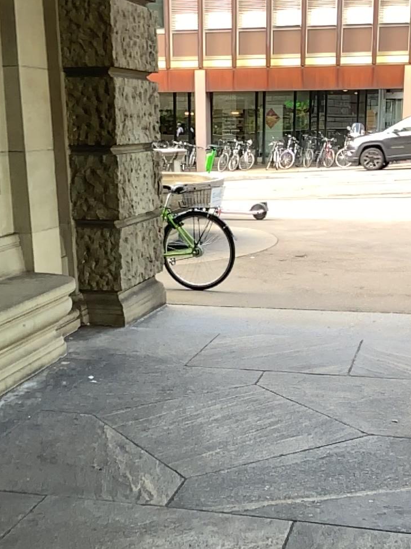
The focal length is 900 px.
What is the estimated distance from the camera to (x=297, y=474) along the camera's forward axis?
3642mm

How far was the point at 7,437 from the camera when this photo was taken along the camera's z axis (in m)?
4.11

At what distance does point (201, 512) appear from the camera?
3.30m

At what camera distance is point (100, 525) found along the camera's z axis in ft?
10.5

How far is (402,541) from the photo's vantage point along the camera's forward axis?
10.0ft
